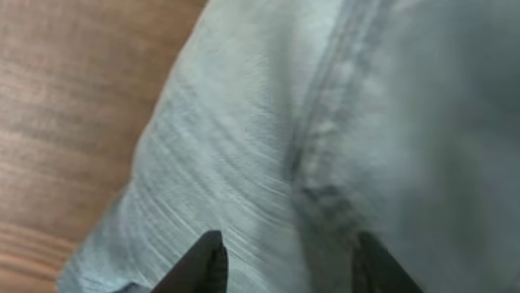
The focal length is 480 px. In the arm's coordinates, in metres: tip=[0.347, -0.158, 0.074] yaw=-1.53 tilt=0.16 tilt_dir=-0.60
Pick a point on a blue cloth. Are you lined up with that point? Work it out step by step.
Blue cloth: pixel (468, 85)
Going straight down, the gripper lands at: (270, 109)
Error right in the image ≈ 0.071 m
Error up in the image ≈ 0.007 m
Image right, in the arm's axes = (cos(yaw), sin(yaw)) = (cos(-1.53), sin(-1.53)) = (0.041, -0.999)
Image up, in the arm's axes = (-sin(yaw), cos(yaw)) = (0.999, 0.041)
Move = error right × image right + error up × image up = 0.071 × (0.041, -0.999) + 0.007 × (0.999, 0.041) = (0.010, -0.071) m
Target = tip + move = (0.347, -0.158) + (0.010, -0.071) = (0.357, -0.229) m
Length of the move = √(0.010² + (-0.071)²) = 0.072 m
Lined up (within 0.02 m)? 0.072 ≥ 0.02, so no
